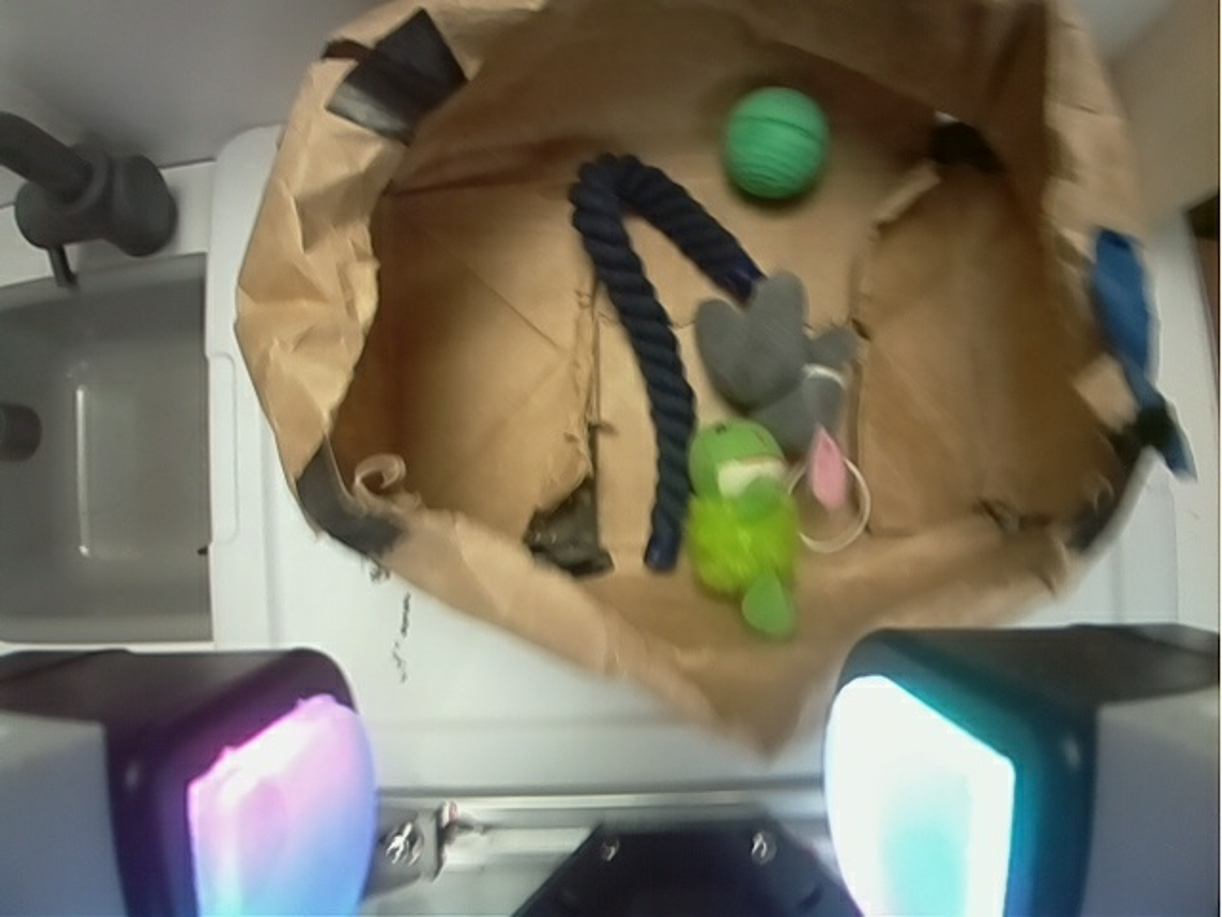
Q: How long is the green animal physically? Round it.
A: 7 centimetres
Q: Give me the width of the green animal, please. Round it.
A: 4 centimetres
